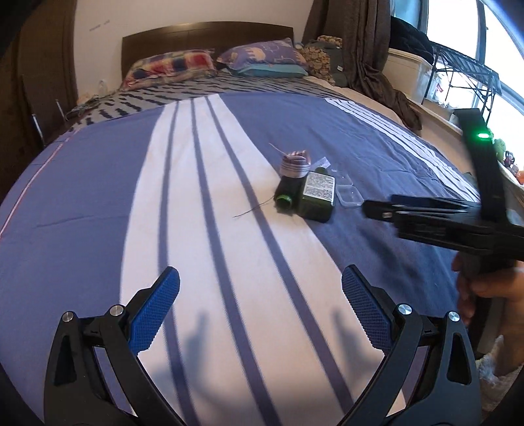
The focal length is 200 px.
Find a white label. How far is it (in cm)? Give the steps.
Pixel: (319, 185)
Opposite edges: (305, 183), (334, 190)
Apparent span = sqrt((334 - 305)^2 + (190 - 183)^2) = 30 px
Real span ≈ 3.4 cm
Depth = focal length * real span / apparent span = 200 * 3.4 / 30 = 22.7 cm
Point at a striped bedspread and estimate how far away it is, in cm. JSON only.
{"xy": [261, 339], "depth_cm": 12.6}
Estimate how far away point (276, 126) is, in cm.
41.9
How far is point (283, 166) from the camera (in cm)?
23.5
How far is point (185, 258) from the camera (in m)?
0.173
